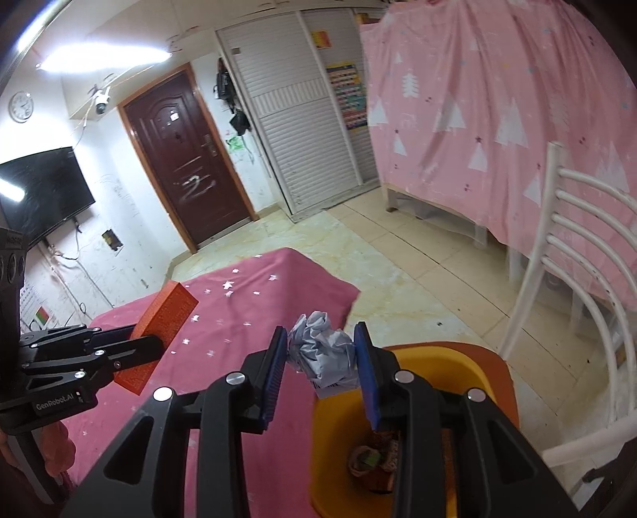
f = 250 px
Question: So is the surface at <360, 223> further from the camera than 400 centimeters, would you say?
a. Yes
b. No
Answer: b.

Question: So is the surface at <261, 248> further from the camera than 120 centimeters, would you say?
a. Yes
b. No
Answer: a.

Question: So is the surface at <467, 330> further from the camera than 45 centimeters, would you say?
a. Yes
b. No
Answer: a.

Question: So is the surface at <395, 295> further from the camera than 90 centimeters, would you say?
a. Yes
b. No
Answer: a.

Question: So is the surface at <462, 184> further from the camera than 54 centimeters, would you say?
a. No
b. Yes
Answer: b.

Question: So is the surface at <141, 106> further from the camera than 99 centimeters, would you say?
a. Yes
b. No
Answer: a.

